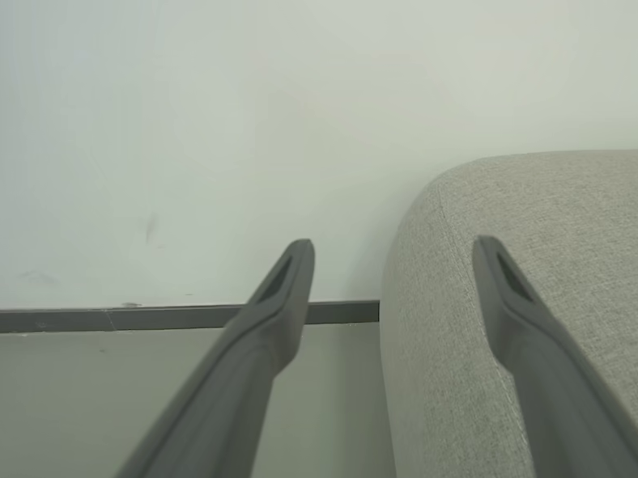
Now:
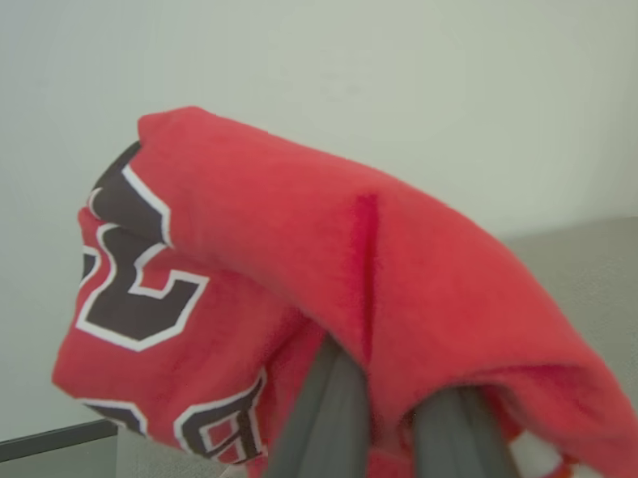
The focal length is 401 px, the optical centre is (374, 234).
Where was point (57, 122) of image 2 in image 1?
out of view
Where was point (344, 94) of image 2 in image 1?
out of view
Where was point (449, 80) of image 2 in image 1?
out of view
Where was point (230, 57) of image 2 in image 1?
out of view
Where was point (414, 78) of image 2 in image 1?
out of view
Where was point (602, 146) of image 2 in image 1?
out of view
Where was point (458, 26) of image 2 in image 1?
out of view
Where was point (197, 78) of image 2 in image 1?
out of view
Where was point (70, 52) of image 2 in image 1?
out of view
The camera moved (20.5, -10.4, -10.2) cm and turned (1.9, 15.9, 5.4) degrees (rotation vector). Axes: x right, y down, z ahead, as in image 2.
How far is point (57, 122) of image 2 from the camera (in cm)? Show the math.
In image 1: out of view, so can't triangulate
Estimated depth ≈ 40.3 cm
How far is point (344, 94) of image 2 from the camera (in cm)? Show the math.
In image 1: out of view, so can't triangulate
Estimated depth ≈ 48.3 cm
